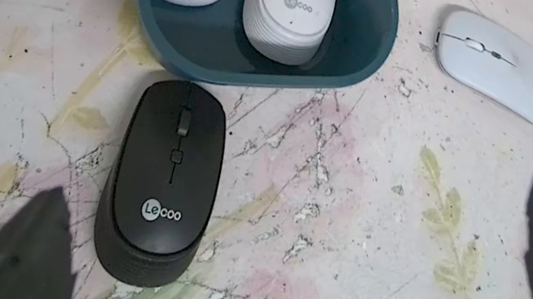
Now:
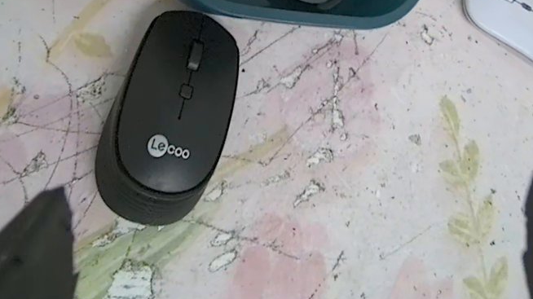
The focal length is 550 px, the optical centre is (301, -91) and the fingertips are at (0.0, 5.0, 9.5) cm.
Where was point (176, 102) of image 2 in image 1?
[167, 167]
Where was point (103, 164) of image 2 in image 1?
[101, 230]
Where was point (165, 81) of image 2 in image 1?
[157, 147]
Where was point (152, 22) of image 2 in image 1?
[144, 93]
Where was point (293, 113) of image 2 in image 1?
[280, 171]
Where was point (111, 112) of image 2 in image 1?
[107, 180]
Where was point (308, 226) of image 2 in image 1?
[298, 281]
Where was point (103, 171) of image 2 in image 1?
[102, 237]
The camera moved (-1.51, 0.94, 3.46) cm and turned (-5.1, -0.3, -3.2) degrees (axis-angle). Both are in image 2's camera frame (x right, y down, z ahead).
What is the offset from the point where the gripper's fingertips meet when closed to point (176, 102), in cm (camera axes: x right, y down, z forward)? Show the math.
Match in image 1: (167, 167)
Lens distortion: small, but non-square pixels can throw off triangulation
Depth ≈ 27.3 cm
Right of the camera ≈ -6.3 cm
Down from the camera ≈ 9.0 cm
From the fingertips = (right, down, depth) - fingertips = (-6.3, 9.0, 27.3) - (0.0, 5.0, 9.5) = (-6.3, 4.0, 17.8) cm
Between the fingers? no
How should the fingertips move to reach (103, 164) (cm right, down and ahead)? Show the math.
Match in image 1: (101, 230)
Lens distortion: small
Without the rotation = (101, 230) rotated by (5.1, 0.3, 3.2) degrees = (98, 156)
Shift in y = 156 - 164 = -8 px, too small to triangulate
Depth ≈ 26.1 cm
Right of the camera ≈ -9.4 cm
Down from the camera ≈ 11.3 cm
From the fingertips = (right, down, depth) - fingertips = (-9.4, 11.3, 26.1) - (0.0, 5.0, 9.5) = (-9.4, 6.3, 16.6) cm
Between the fingers? no
